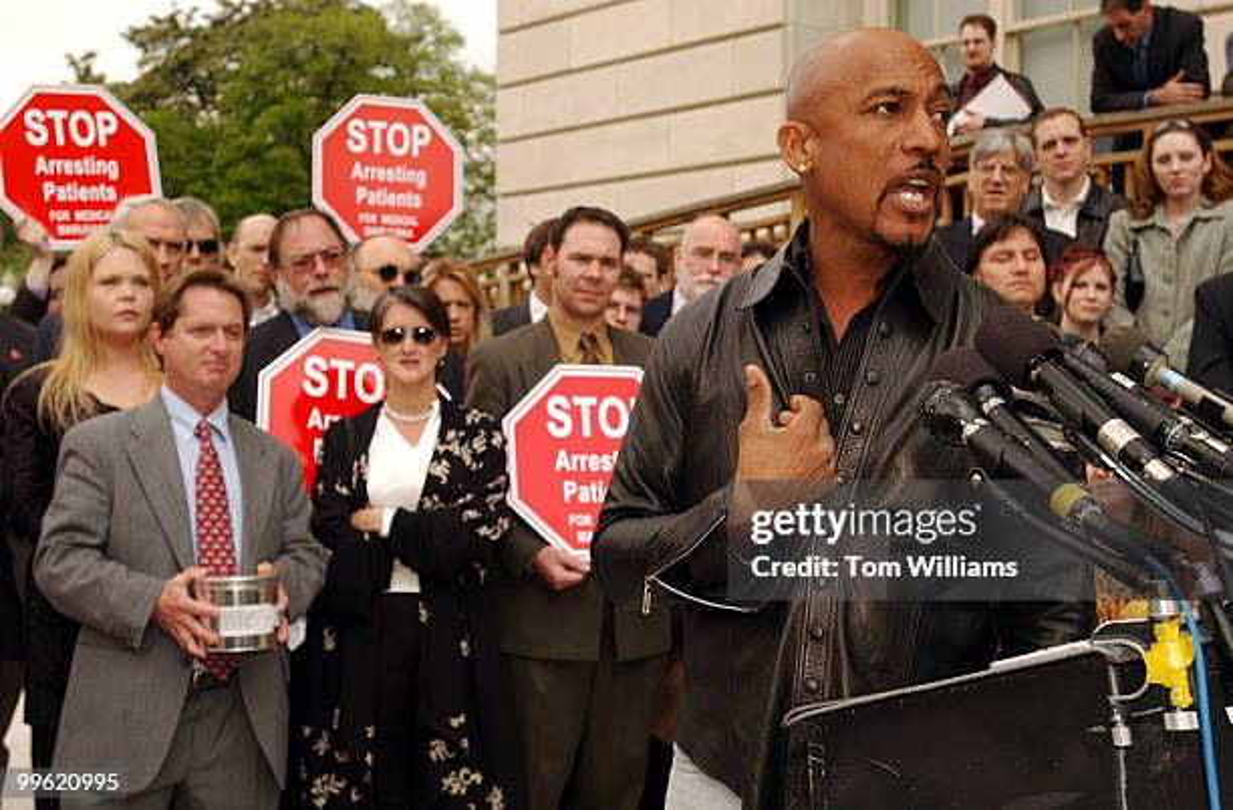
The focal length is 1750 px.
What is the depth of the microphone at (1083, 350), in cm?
220.2
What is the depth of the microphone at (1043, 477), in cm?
201.0
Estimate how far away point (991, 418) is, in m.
2.145
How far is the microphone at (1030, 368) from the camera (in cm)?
210.0
